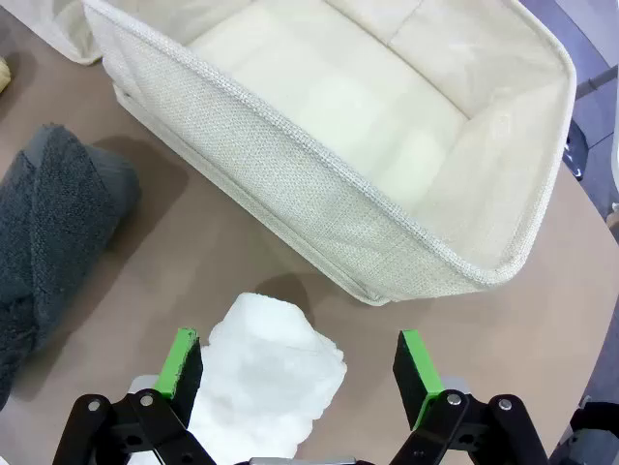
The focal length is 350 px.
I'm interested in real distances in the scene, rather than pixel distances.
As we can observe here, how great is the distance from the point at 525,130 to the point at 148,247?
0.282m

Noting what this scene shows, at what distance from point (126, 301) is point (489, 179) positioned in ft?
0.875

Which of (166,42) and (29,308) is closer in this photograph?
(166,42)

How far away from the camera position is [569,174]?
332 millimetres

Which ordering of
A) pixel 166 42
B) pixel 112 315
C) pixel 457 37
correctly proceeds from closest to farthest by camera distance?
pixel 166 42
pixel 112 315
pixel 457 37

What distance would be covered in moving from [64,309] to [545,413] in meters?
0.456

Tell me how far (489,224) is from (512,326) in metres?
0.170

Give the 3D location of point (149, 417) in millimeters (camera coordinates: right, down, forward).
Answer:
(-44, 48, 80)

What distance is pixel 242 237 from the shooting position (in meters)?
0.250

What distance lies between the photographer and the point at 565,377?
0.303 meters

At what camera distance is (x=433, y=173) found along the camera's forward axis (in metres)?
0.286

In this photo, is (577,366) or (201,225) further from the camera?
(577,366)

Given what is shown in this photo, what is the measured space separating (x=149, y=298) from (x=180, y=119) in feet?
0.421

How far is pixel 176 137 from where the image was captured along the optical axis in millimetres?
224

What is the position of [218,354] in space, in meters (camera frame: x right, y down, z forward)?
(-0.050, 0.061, 0.179)

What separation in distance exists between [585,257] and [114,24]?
0.478 metres

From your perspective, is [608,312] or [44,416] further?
[608,312]

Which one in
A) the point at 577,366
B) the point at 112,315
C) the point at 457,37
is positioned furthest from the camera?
the point at 577,366

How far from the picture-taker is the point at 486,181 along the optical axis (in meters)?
0.216

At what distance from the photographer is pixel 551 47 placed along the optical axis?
0.640 ft

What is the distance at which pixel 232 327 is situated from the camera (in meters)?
0.183

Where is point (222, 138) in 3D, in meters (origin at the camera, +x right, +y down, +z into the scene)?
(-0.044, -0.051, 0.167)

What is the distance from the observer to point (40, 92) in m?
0.226
